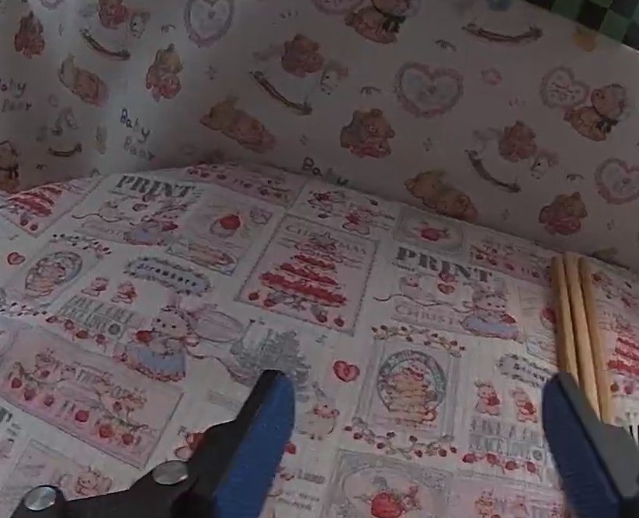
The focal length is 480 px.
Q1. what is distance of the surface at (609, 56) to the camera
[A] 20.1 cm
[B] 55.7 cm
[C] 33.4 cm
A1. [A] 20.1 cm

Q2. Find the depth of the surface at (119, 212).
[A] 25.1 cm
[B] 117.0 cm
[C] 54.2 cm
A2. [A] 25.1 cm

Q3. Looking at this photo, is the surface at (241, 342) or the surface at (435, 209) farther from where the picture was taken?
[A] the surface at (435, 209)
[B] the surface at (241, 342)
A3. [A] the surface at (435, 209)

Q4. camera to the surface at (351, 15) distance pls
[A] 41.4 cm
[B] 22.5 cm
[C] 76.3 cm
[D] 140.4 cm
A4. [B] 22.5 cm

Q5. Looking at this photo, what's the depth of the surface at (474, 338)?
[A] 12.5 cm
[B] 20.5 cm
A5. [B] 20.5 cm

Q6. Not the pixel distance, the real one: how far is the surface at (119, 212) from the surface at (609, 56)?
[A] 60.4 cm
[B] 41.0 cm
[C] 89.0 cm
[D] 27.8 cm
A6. [D] 27.8 cm

